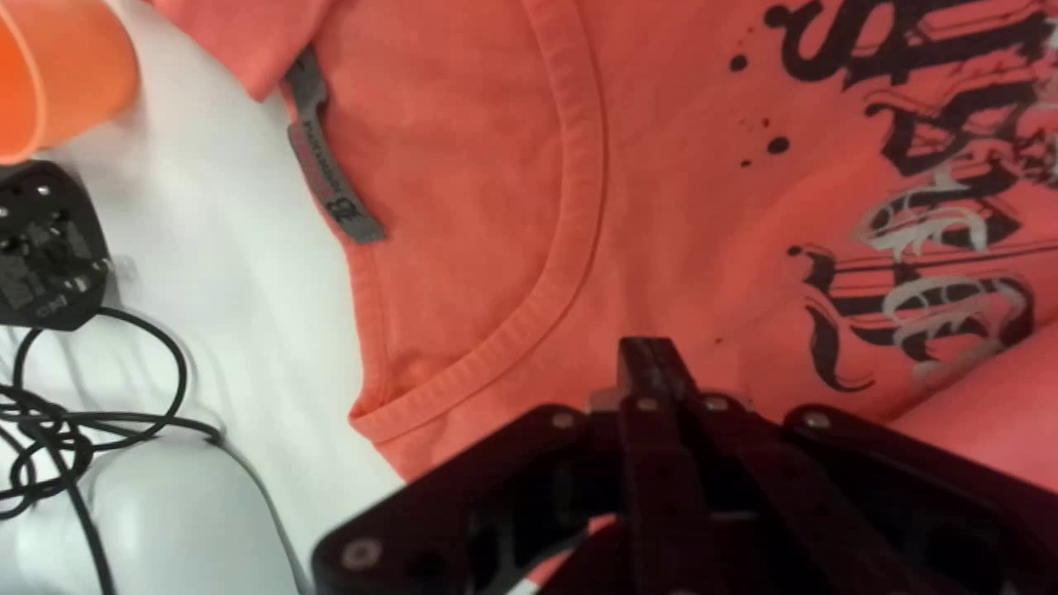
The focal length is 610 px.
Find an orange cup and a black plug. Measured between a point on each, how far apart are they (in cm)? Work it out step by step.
Orange cup: pixel (79, 69), depth ≈ 18.6 cm
Black plug: pixel (50, 245), depth ≈ 23.0 cm
Offset in the image plane ≈ 6.6 cm
Depth offset = 23.0 - 18.6 = 4.4 cm
Distance = sqrt(offset in the image plane^2 + depth offset^2) = sqrt(6.6^2 + 4.4^2) = 7.9 cm
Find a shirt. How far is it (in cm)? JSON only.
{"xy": [661, 205], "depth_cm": 18.0}
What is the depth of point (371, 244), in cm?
21.2
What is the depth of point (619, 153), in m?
0.18
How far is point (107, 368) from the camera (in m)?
0.30
